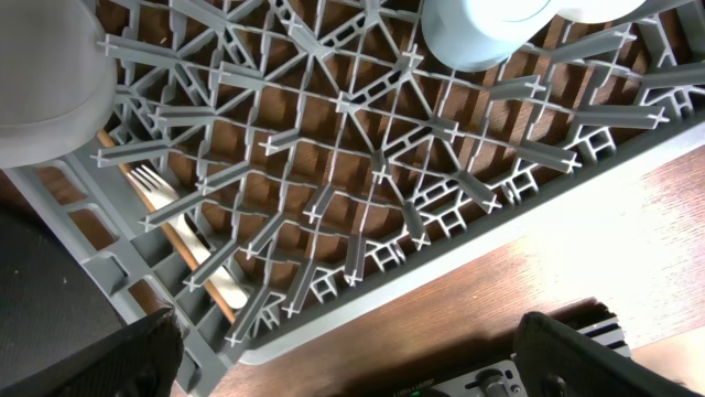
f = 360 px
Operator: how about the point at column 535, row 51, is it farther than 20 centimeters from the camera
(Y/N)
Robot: Y
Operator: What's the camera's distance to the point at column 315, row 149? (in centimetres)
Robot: around 32.4 centimeters
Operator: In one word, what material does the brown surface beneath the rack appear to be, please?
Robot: Wood
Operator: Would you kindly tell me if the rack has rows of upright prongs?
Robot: Yes, it has many prongs.
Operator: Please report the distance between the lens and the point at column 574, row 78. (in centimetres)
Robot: around 29.6 centimeters
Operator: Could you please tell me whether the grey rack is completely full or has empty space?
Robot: The grey rack is mostly empty, with plenty of free space.
